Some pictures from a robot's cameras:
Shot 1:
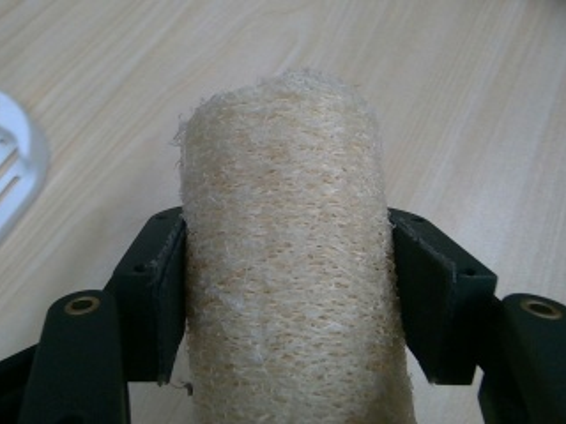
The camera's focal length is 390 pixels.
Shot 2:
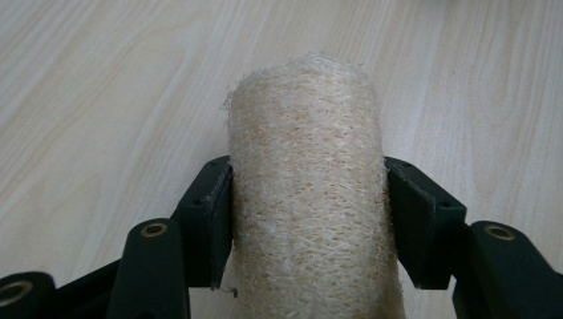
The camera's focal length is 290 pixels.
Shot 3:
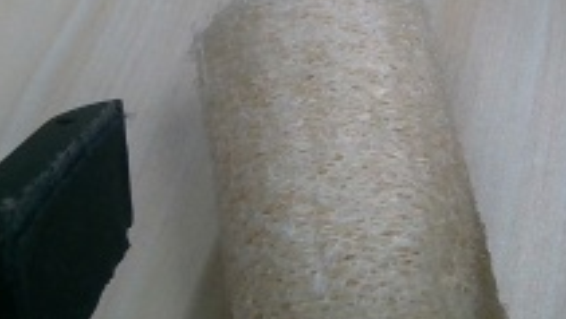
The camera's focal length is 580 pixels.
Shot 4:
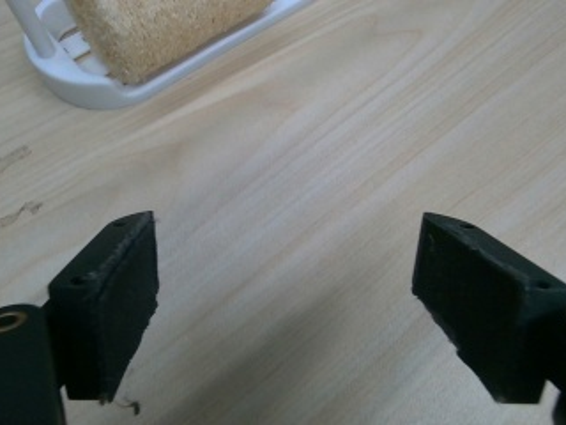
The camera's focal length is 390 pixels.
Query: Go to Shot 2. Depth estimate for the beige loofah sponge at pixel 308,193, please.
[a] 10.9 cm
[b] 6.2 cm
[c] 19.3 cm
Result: b
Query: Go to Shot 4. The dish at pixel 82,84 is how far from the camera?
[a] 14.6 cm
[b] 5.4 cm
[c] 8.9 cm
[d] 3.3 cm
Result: a
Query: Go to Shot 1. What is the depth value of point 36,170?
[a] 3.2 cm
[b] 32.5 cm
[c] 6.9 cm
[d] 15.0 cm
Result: d
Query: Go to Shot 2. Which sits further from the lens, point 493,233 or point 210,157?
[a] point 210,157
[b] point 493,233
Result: a
